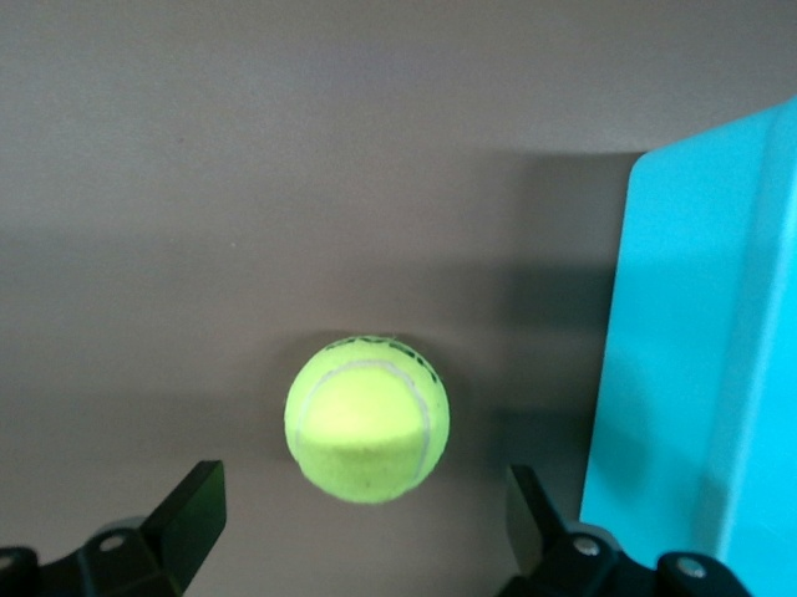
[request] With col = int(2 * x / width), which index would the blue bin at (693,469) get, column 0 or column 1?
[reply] Column 1.
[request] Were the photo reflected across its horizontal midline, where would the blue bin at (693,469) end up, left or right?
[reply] Right.
